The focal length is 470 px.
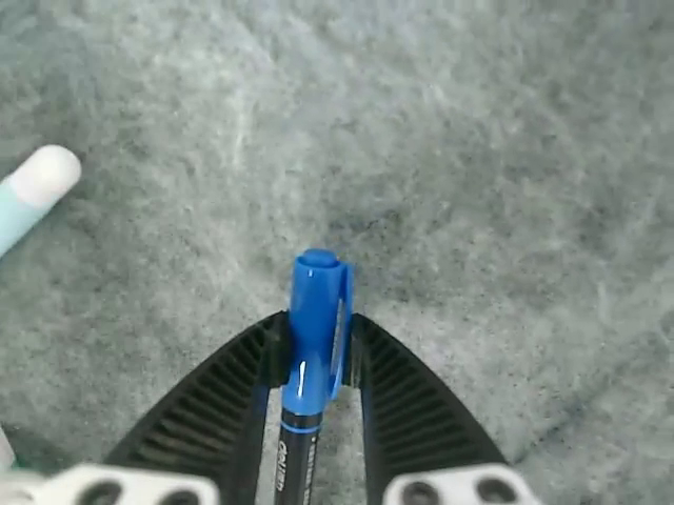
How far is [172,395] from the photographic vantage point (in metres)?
0.10

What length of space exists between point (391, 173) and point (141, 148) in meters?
0.07

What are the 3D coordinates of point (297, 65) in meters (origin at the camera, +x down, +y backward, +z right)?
(-0.047, -0.119, -0.012)

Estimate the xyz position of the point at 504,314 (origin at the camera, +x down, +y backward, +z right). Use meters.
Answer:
(0.017, -0.136, 0.045)

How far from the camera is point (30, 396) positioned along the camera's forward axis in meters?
0.15

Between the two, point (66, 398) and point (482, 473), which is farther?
point (66, 398)

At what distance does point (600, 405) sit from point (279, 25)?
0.460 ft

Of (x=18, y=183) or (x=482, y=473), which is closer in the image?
(x=482, y=473)

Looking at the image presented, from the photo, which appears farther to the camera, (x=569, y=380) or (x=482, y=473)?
(x=569, y=380)

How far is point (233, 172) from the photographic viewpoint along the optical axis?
126 millimetres

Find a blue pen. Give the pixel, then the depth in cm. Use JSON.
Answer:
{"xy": [315, 316], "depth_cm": 11.6}

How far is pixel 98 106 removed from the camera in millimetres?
122

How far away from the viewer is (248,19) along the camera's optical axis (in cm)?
11.7

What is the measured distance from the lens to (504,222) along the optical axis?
0.13 meters

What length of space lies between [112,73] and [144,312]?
0.07 metres

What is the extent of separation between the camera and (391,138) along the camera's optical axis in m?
0.12

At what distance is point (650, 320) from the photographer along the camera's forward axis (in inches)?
5.31

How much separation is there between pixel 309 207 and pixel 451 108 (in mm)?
45
